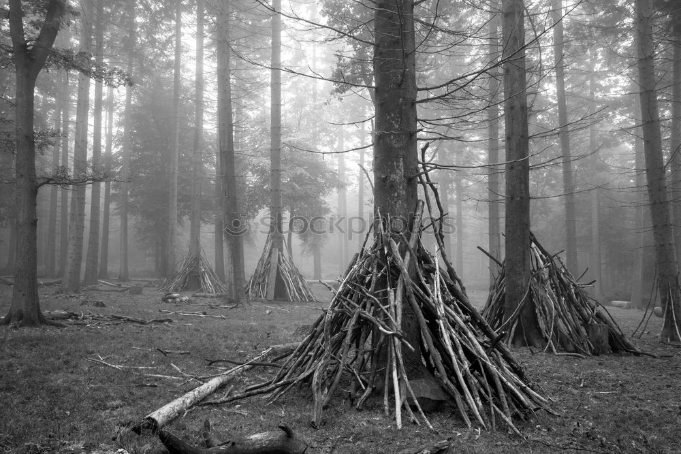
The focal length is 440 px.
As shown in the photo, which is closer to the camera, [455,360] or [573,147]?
[455,360]

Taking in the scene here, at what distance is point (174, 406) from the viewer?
3.32 metres

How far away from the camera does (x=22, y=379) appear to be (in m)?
4.03

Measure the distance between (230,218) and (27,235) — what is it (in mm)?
5134

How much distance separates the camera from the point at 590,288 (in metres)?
18.2

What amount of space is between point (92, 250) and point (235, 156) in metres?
7.79

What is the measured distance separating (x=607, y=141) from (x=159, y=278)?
2325 cm

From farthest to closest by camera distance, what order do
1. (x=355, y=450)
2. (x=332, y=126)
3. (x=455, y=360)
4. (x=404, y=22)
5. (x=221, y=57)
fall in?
(x=332, y=126) > (x=221, y=57) > (x=404, y=22) > (x=455, y=360) > (x=355, y=450)

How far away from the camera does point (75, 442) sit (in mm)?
2861

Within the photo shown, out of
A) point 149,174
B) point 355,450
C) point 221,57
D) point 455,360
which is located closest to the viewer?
point 355,450

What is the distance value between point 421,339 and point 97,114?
17453 mm

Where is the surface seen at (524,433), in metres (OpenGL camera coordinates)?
(1.32, -1.49, -3.16)

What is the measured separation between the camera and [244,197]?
20078mm

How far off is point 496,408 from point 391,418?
30.7 inches

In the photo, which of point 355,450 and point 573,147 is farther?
point 573,147

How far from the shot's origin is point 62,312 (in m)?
8.20

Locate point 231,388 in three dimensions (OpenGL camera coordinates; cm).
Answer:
(-101, -150, -409)

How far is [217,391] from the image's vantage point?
4.06 meters

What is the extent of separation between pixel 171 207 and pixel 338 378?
52.3 ft

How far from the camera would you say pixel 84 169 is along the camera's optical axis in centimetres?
1064

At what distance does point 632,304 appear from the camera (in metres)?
15.4

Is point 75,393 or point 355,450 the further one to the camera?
point 75,393

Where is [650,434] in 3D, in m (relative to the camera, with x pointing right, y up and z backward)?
(2.25, -1.51, -3.19)
